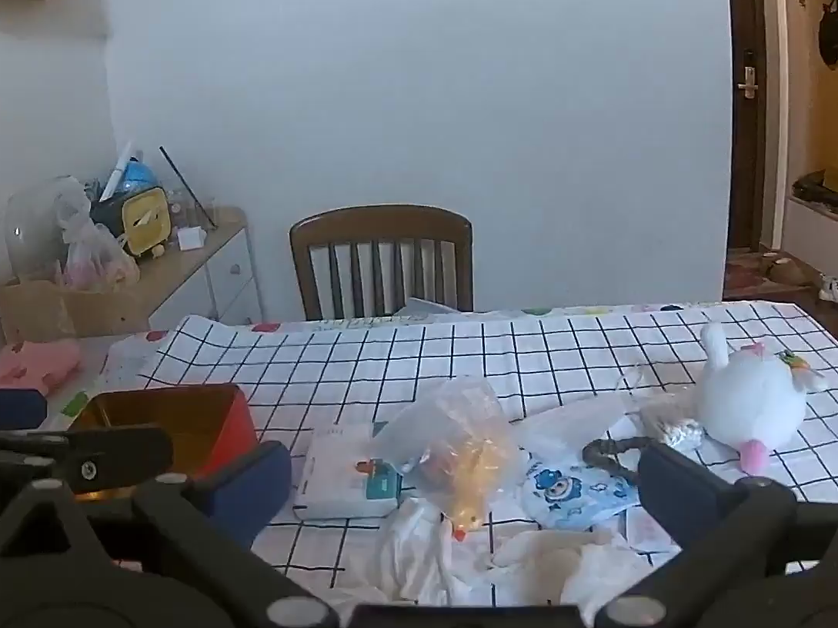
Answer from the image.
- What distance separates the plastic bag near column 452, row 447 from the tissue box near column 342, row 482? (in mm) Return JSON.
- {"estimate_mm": 98}
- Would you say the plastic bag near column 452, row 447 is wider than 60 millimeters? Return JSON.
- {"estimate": true}
